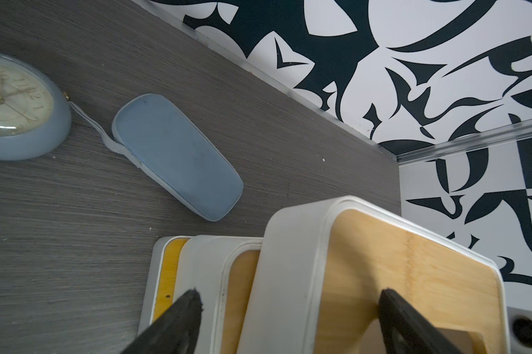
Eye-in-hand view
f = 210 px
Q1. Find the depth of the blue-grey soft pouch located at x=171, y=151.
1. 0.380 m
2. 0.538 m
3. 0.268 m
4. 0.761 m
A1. 3. 0.268 m

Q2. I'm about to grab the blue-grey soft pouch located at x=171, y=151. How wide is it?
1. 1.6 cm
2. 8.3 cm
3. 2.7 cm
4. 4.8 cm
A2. 2. 8.3 cm

